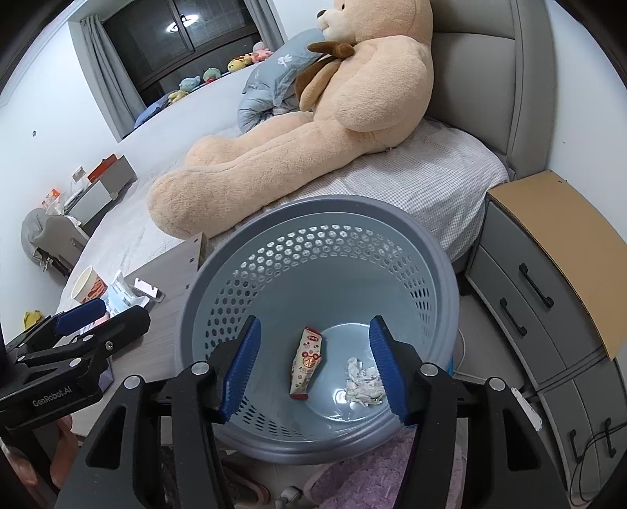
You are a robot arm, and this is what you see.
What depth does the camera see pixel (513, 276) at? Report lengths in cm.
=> Around 45.2 cm.
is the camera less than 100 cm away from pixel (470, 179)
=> Yep.
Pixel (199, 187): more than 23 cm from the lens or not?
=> Yep.
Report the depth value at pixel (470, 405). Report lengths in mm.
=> Around 60 mm.
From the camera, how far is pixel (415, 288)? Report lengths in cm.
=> Around 23.2 cm.
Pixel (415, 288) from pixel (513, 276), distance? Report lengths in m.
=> Around 0.451 m.
